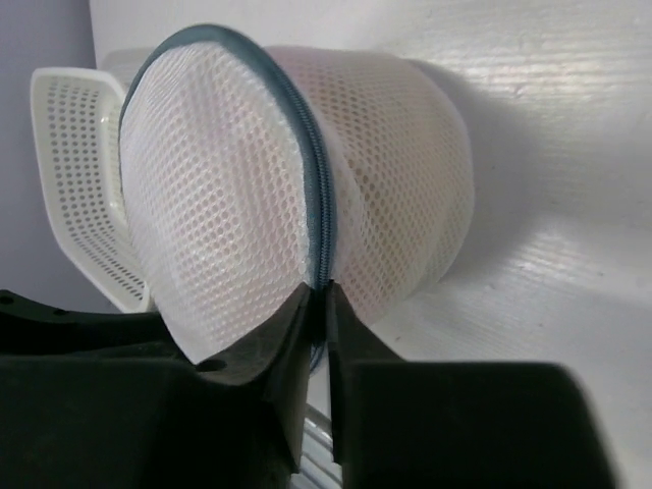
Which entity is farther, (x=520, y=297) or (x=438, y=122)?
(x=520, y=297)

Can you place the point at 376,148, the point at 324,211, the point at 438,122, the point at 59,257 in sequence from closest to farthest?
the point at 324,211 → the point at 376,148 → the point at 438,122 → the point at 59,257

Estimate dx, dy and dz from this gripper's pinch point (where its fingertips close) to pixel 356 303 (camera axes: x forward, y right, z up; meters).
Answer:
(0.001, 0.014, -0.004)

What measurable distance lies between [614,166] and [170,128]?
0.628ft

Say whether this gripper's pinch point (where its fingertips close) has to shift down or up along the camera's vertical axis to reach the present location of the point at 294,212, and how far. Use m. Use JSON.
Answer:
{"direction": "up", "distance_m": 0.028}

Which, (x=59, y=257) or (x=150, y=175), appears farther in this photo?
(x=59, y=257)

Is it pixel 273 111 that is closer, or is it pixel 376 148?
pixel 273 111

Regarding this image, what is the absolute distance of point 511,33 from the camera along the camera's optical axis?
0.649ft

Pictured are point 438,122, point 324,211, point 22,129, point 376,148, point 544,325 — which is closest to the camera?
point 324,211

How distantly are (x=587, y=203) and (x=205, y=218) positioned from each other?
0.174m

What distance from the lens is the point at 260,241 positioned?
0.139 metres

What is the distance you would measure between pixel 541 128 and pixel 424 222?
86 millimetres

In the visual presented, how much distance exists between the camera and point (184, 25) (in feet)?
1.308

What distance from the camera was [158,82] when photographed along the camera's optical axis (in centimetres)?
15.3

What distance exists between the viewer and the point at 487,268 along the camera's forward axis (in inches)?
9.04

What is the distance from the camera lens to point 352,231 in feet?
0.452

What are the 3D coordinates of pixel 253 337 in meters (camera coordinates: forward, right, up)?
(0.092, -0.019, -0.022)

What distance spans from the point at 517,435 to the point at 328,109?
0.436 feet

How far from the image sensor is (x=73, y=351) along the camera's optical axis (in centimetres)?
25.3

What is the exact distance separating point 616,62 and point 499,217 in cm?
8.6

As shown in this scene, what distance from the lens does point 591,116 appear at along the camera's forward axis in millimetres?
182

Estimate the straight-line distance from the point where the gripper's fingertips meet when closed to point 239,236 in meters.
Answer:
0.036

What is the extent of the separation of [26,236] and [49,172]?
118mm

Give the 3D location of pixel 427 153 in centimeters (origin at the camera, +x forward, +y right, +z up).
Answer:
(17.3, 4.0, 3.9)

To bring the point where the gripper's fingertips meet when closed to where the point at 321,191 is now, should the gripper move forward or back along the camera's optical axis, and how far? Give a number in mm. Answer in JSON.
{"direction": "back", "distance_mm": 23}

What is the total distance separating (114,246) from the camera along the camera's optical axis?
22.31 inches

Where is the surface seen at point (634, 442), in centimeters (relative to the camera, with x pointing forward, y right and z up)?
(19.5, 14.8, -9.8)
